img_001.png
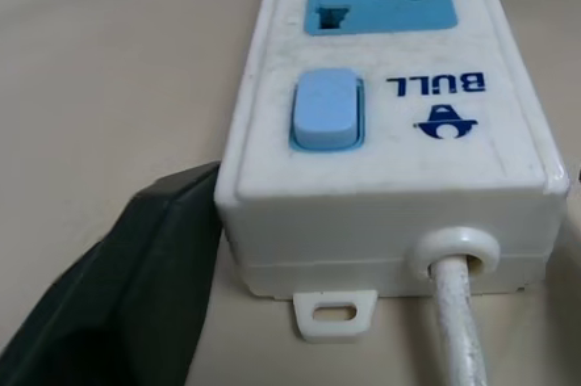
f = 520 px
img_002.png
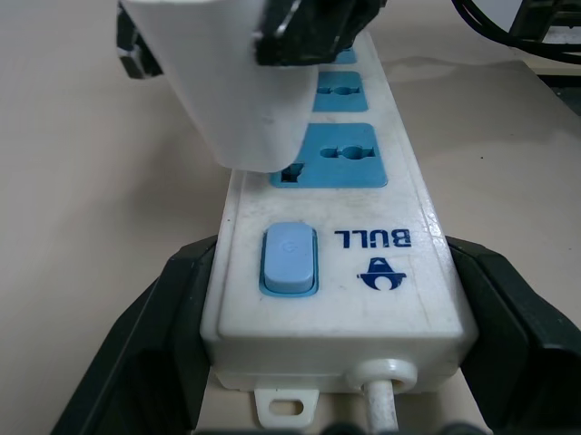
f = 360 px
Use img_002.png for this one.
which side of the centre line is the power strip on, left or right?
right
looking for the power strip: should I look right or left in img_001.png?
right
